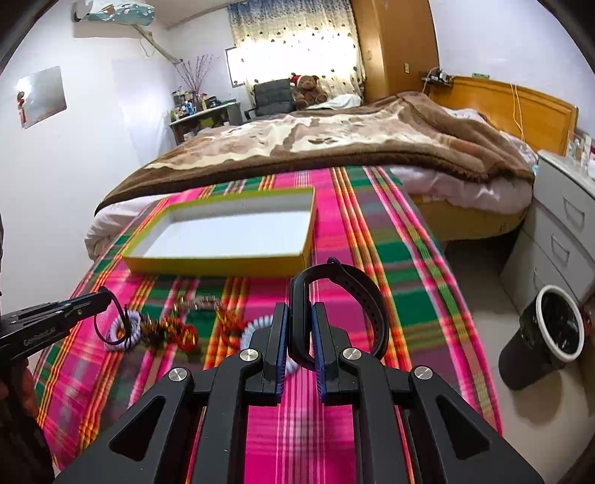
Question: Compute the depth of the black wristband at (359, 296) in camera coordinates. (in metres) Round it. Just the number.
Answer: 0.13

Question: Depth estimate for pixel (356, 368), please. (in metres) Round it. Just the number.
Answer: 0.06

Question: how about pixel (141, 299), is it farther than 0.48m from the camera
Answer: Nope

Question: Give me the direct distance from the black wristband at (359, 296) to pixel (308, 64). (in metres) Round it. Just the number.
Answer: 2.83

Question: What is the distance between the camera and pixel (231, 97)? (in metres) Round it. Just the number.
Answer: 2.29

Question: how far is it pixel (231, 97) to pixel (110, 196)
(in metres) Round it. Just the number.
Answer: 2.22

